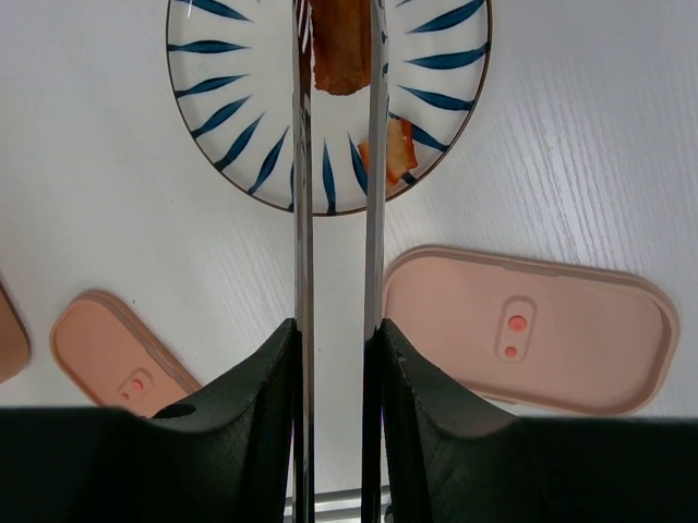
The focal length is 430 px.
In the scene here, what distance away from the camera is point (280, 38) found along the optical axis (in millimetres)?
269

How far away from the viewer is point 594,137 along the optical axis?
0.246 meters

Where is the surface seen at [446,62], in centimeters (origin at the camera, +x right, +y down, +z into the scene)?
(5.7, -11.9, 24.9)

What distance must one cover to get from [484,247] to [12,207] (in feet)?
1.292

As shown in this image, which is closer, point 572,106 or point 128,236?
point 572,106

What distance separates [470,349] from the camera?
0.976ft

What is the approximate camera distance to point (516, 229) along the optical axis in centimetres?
27.1

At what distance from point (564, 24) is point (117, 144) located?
0.314 m

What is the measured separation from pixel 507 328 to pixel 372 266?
0.100 m

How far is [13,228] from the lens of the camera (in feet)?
1.227

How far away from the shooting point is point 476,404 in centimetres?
7.8

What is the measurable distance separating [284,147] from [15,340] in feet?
1.054

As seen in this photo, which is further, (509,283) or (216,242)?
(216,242)

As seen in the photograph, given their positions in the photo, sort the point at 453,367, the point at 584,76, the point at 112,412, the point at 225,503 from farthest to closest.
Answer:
the point at 453,367
the point at 584,76
the point at 225,503
the point at 112,412

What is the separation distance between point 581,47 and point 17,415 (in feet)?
0.944

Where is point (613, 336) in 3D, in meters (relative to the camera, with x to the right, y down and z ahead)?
(0.170, 0.046, 0.272)

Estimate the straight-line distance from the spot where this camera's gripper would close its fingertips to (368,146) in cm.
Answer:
15.3

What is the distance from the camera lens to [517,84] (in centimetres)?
24.8

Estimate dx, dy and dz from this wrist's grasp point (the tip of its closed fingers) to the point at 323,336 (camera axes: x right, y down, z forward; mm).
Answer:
(-16, 34, 179)

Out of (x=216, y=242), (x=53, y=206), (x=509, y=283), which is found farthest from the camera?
(x=53, y=206)

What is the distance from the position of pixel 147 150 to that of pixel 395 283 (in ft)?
0.689

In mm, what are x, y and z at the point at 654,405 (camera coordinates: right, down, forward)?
(203, 93, 280)

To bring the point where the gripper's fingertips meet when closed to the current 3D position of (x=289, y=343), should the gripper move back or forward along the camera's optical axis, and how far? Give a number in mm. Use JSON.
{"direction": "back", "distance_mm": 35}

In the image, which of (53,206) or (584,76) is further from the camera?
(53,206)

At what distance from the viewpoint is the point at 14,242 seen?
378 millimetres

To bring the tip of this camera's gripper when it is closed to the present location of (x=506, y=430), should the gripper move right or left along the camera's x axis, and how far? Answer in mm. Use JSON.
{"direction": "right", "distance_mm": 17}

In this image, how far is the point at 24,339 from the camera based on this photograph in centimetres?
39.9
